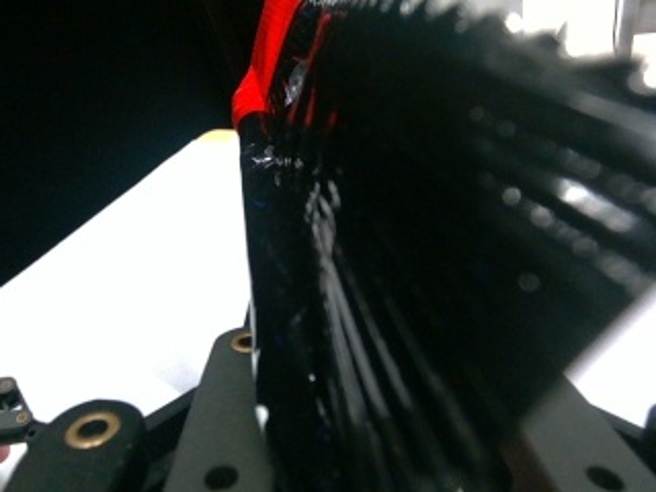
distance from the point at (50,154) to the point at (1,101), in cm? No need to be exact. Just the number.
16

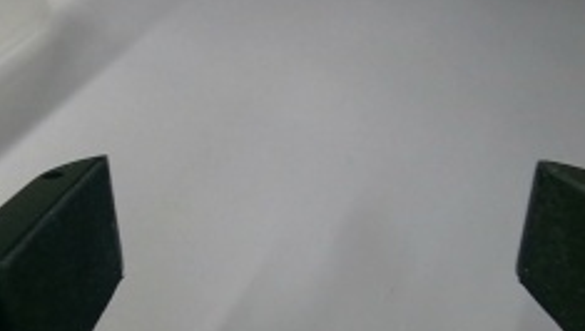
distance from the point at (322,41) to the point at (583,185), in cm? No need to be exact. Just the number.
14

